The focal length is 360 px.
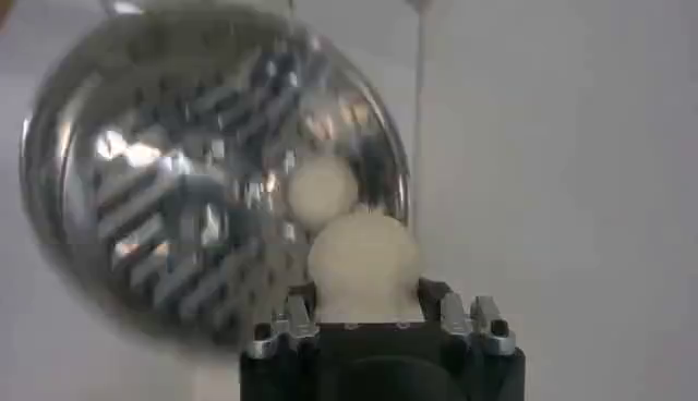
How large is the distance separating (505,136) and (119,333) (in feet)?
1.75

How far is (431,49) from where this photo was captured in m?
0.67

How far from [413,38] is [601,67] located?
0.41m

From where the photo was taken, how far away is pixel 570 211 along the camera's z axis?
388 millimetres

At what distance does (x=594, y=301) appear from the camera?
13.44 inches

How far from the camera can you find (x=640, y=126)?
1.107ft

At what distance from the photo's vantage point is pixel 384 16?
0.70 meters

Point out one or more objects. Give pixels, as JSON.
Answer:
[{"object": "carried bun", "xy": [362, 260]}]

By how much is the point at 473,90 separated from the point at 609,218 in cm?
28.9

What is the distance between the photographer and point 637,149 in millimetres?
336

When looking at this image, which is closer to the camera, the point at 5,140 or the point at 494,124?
the point at 5,140

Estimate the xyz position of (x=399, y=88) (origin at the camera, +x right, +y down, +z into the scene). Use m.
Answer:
(0.092, -0.222, 0.677)

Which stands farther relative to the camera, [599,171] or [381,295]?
[599,171]

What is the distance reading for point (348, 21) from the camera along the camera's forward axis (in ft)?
2.15

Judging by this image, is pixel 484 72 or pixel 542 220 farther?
pixel 484 72

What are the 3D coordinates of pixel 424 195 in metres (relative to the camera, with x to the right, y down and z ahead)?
(0.126, -0.017, 0.614)

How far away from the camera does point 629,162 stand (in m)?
0.34

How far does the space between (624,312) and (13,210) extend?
0.62 m
